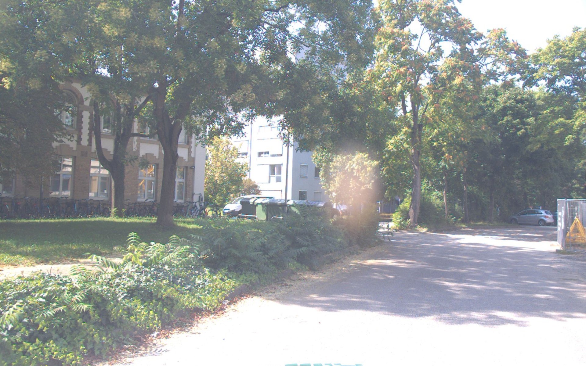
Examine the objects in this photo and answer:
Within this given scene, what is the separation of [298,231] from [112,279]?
18.8ft

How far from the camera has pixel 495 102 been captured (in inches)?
1476

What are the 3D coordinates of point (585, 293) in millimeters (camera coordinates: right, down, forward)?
(5492, 2060, 9412)

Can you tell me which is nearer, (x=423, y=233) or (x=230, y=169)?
(x=423, y=233)

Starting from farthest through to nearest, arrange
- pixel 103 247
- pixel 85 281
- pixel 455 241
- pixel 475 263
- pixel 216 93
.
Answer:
pixel 455 241, pixel 475 263, pixel 103 247, pixel 216 93, pixel 85 281

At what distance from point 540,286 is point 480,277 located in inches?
50.4

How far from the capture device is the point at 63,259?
974cm

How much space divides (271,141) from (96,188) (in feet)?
112

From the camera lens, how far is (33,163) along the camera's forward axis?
49.9 feet

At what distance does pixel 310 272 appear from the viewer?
32.5ft

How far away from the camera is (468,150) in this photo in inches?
1293

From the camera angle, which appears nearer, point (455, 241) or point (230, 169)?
point (455, 241)

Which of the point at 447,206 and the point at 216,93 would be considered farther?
the point at 447,206

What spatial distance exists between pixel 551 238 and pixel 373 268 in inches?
681

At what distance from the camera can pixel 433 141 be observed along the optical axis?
2929 cm

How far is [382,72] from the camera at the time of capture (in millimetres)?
26139

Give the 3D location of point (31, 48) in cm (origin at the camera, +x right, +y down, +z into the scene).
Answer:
(-439, -207, 813)

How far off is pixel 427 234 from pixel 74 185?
19.3 m

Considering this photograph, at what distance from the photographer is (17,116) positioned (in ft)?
42.0

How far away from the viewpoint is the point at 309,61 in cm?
1181

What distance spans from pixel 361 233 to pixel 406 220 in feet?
39.7

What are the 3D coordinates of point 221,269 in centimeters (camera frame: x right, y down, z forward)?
(-118, 132, 766)

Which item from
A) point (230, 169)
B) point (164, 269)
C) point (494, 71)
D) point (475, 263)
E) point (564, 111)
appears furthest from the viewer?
point (230, 169)
